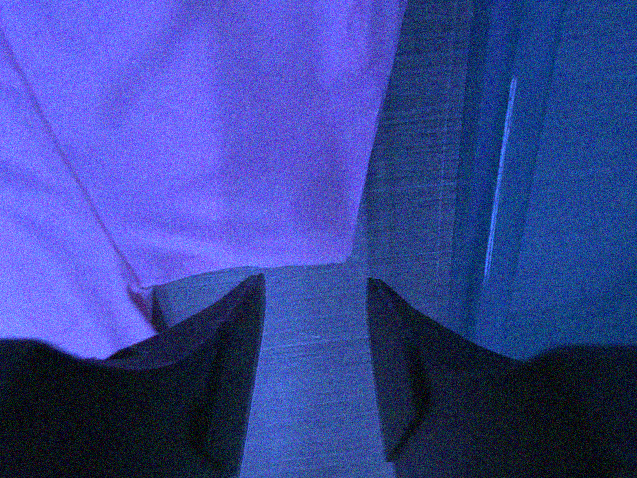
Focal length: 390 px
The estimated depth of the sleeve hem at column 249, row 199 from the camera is 18 centimeters.
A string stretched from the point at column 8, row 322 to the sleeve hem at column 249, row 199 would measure 15 centimeters.
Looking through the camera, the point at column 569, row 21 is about 16 centimeters away.
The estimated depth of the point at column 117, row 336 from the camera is 21 centimeters.
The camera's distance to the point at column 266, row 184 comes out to 18 centimeters.
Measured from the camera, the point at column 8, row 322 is 20 centimeters away.
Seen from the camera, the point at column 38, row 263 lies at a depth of 19 centimeters.
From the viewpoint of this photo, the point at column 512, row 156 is 18 centimeters away.
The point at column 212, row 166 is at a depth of 17 centimeters.
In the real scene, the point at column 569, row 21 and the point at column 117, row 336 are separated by 26 centimeters, point to point.
